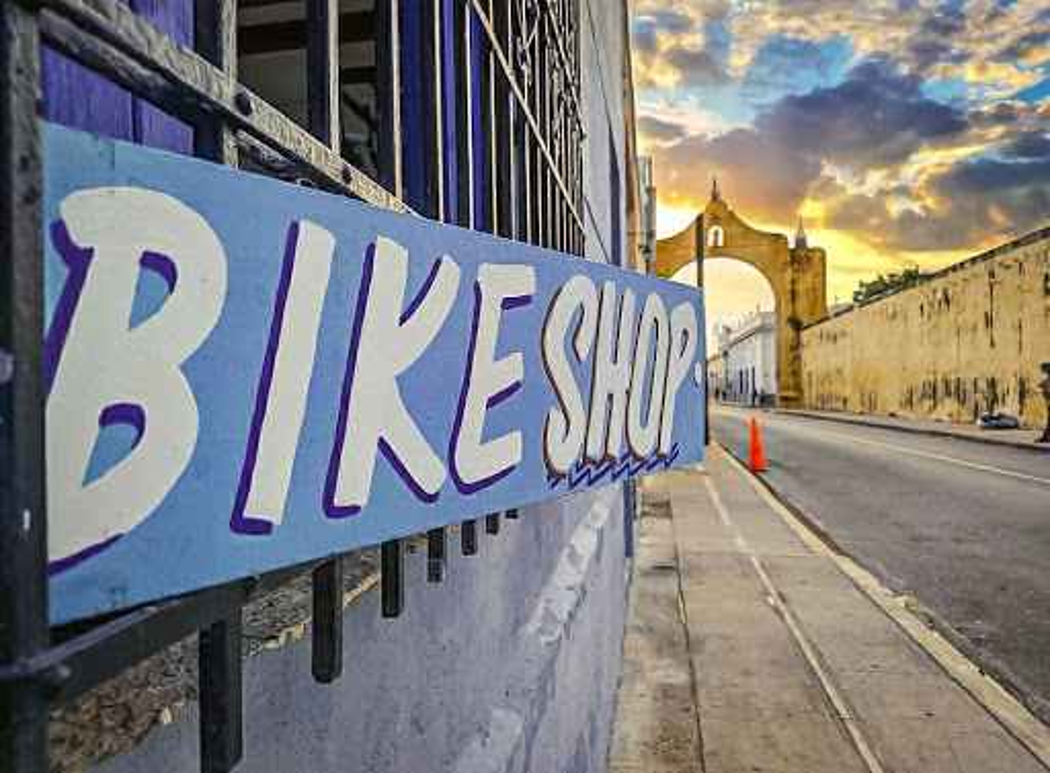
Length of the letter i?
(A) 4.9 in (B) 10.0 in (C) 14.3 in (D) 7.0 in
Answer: B
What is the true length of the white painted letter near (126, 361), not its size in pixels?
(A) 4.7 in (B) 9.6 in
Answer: B
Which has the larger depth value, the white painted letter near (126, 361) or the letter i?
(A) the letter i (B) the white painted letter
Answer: A
